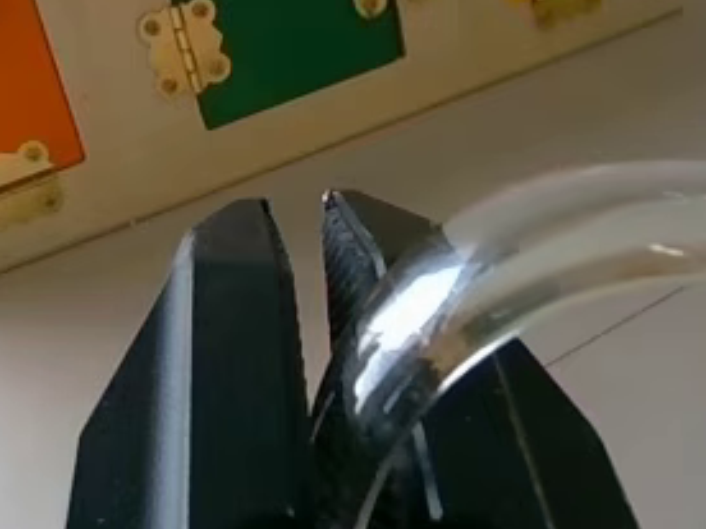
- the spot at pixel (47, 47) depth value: 272mm.
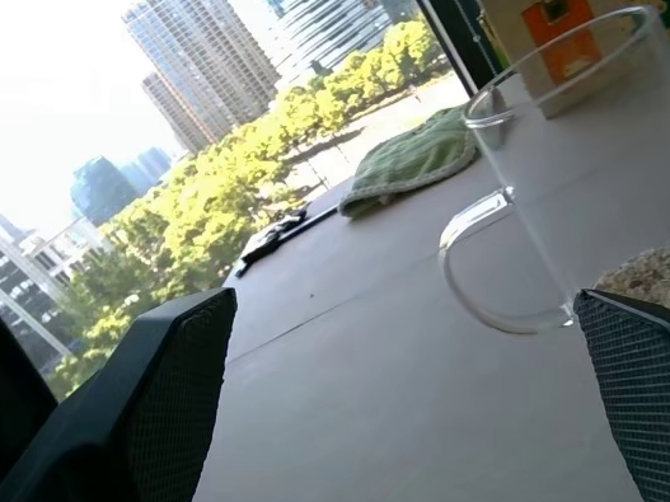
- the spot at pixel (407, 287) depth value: 356mm.
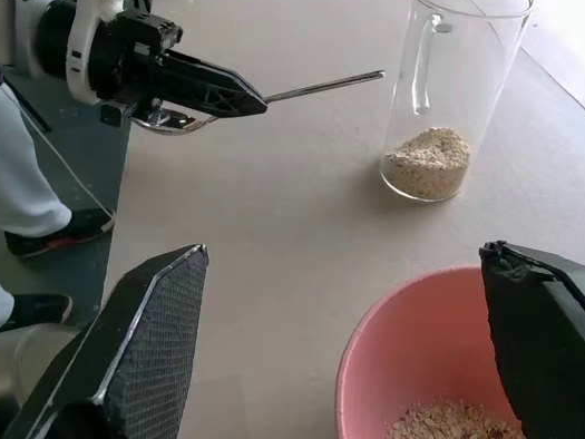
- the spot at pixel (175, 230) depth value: 281mm.
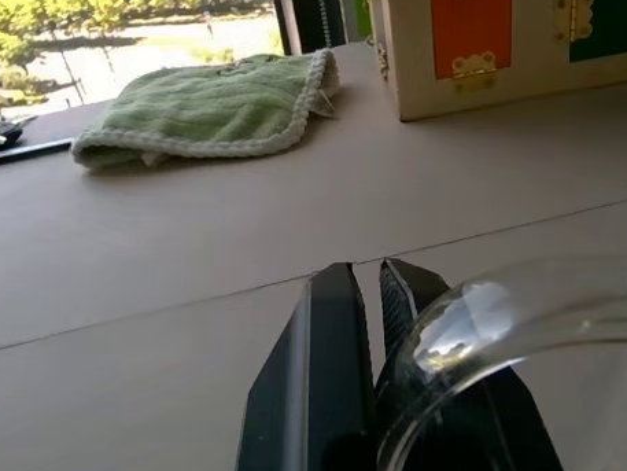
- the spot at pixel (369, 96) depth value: 440mm.
